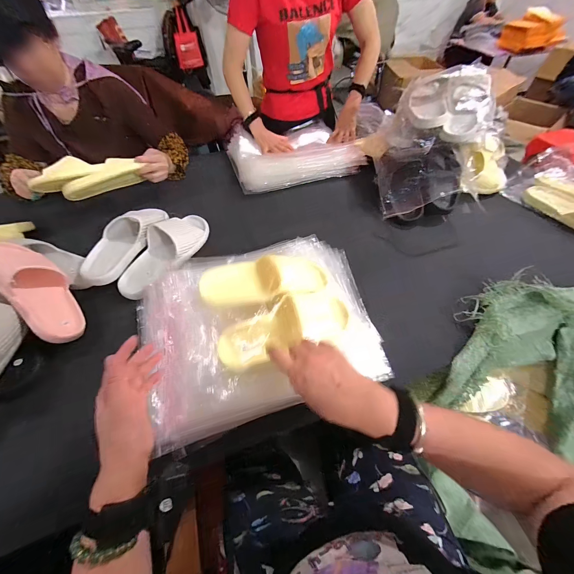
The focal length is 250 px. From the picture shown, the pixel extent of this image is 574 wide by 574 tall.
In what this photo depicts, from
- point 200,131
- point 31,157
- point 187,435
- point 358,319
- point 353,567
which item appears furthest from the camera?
point 200,131

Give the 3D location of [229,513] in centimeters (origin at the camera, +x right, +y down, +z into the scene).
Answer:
(-11.1, 43.6, 48.6)

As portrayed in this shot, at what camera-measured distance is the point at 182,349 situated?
1.520 feet

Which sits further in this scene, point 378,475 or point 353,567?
point 378,475

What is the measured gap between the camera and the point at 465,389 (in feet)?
1.660

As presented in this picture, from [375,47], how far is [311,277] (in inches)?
34.61

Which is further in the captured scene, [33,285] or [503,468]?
[33,285]

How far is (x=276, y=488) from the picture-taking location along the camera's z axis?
19.72 inches

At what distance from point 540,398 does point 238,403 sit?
0.783 m

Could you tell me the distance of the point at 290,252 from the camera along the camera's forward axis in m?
0.588

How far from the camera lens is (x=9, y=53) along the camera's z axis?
64.1 cm

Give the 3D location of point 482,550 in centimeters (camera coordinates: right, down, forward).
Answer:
(44.6, 60.4, 57.8)

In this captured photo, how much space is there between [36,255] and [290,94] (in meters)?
0.915

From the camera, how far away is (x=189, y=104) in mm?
1205

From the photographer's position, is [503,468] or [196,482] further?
[196,482]

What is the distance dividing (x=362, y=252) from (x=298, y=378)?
431 millimetres

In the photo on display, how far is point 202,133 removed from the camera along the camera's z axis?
1258 mm

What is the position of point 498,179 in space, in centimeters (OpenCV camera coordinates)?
(63.6, -32.3, 76.1)

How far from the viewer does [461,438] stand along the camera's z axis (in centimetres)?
29.7

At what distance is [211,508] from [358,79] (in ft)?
4.341

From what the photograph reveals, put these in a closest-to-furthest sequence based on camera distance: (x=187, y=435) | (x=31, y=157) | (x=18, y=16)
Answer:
(x=187, y=435) → (x=18, y=16) → (x=31, y=157)

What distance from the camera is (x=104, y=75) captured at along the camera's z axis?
0.818 m

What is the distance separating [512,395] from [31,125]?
1688mm
